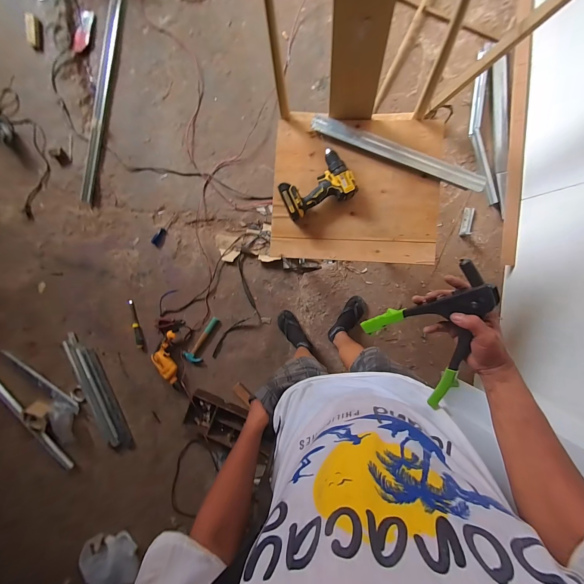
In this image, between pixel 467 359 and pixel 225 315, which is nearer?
pixel 467 359

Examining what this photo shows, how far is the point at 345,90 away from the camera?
739 mm

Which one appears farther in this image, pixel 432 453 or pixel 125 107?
pixel 125 107

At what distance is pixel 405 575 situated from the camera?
19.5 centimetres

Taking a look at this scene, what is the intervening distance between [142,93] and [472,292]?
1.70 metres

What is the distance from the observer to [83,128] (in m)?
1.42

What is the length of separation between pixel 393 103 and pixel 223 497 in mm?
1552

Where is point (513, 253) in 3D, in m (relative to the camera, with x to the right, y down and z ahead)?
(0.971, -0.169, 1.191)

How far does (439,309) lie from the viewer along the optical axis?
43.5cm

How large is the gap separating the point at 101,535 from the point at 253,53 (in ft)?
10.15

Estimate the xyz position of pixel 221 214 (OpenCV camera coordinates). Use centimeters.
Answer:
(-36.2, -39.7, 138.4)

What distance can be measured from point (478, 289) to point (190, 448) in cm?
176.5

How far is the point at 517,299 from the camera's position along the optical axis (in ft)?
3.82

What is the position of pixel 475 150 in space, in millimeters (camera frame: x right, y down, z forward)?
(813, -626, 1200)

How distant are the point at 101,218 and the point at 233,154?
2.613 feet

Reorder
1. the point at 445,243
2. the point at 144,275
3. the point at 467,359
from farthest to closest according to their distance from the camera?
the point at 144,275, the point at 445,243, the point at 467,359

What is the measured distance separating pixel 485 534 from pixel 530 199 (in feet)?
4.36

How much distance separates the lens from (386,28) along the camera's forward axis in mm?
635

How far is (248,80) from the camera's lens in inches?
51.72

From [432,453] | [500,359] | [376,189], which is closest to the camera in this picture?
[432,453]

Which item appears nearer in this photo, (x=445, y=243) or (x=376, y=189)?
(x=376, y=189)

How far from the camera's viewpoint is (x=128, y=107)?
53.64 inches

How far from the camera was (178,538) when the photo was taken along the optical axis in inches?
12.49
